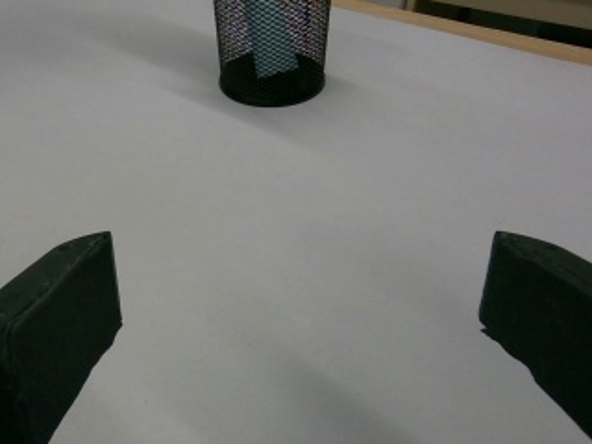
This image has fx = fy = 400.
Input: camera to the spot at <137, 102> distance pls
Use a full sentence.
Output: The depth at the spot at <137, 102> is 292 mm.
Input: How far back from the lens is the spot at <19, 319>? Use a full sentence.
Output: From the lens, the spot at <19, 319> is about 56 mm away.
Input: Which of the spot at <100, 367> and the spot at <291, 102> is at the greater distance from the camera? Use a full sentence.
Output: Looking at the spot at <100, 367> and the spot at <291, 102>, the one further back is the spot at <291, 102>.
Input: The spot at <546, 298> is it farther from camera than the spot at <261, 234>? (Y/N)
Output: N
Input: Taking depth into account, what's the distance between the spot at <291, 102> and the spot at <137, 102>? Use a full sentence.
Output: As the crow flies, the spot at <291, 102> to the spot at <137, 102> is 115 mm.
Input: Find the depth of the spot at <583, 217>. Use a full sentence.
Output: The depth of the spot at <583, 217> is 218 mm.
